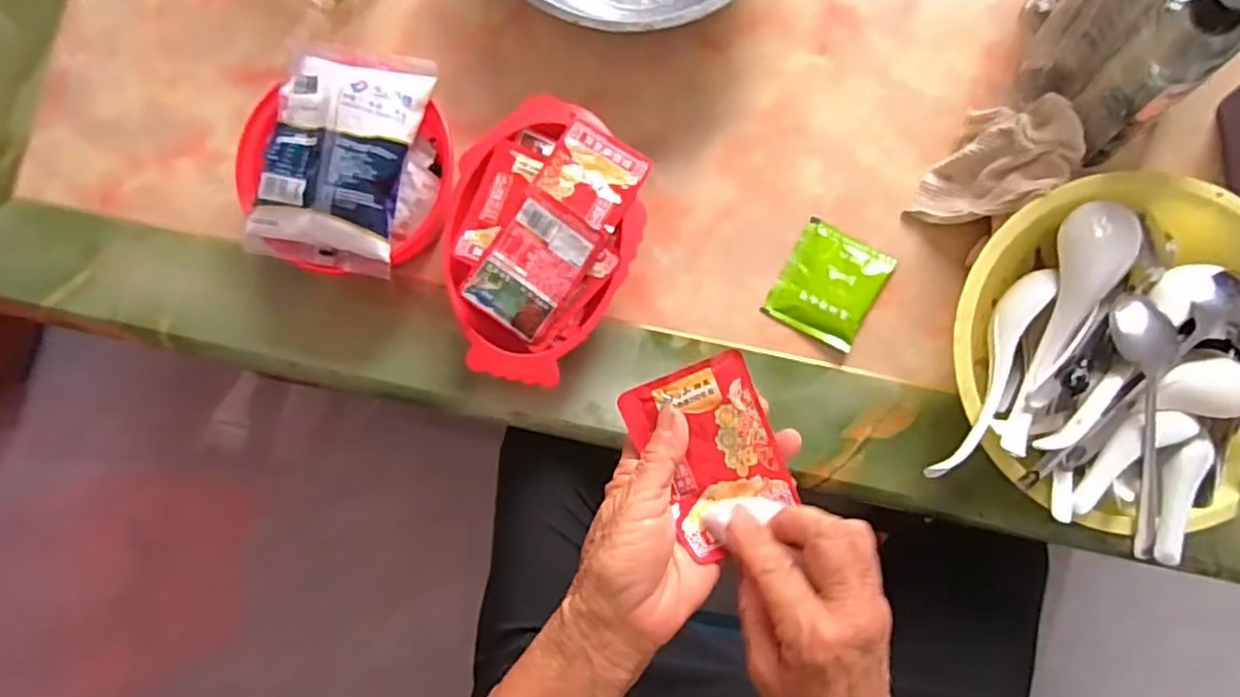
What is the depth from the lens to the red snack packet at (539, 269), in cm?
51.6
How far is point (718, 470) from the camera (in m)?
0.35
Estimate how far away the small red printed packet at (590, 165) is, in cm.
52.6
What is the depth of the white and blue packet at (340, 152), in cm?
52.4
